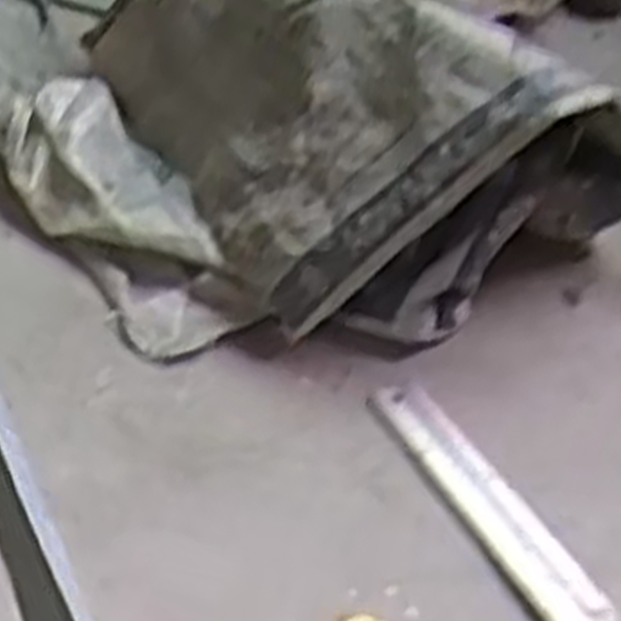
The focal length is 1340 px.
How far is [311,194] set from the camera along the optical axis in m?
1.02

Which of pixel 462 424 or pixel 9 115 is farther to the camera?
pixel 9 115

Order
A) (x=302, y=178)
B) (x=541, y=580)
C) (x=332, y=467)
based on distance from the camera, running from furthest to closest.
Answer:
(x=302, y=178) → (x=332, y=467) → (x=541, y=580)

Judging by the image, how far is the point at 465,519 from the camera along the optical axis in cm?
89.3

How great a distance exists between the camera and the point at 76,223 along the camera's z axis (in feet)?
3.57

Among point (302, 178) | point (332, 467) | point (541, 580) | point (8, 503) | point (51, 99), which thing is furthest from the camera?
point (51, 99)

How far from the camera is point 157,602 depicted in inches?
32.63

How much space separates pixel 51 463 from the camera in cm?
90.8

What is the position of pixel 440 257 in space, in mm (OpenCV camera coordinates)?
(96, -39, 989)

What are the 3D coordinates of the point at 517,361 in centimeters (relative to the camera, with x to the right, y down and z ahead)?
(15.4, 3.8, 99.8)

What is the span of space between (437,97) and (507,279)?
0.532 ft

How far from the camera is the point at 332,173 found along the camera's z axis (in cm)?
102.2

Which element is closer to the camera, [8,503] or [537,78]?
[8,503]

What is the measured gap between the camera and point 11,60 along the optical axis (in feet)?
4.28

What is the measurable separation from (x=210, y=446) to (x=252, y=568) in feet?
0.40

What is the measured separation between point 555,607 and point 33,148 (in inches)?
23.15

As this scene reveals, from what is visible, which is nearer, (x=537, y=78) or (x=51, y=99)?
(x=537, y=78)

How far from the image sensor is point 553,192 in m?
1.03

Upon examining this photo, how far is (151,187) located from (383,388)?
268 millimetres

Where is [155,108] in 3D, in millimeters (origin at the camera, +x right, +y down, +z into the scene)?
(-137, -178, 1178)

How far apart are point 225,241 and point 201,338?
0.08 metres

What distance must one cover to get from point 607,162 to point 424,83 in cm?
16.8

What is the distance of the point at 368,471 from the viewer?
3.017 feet
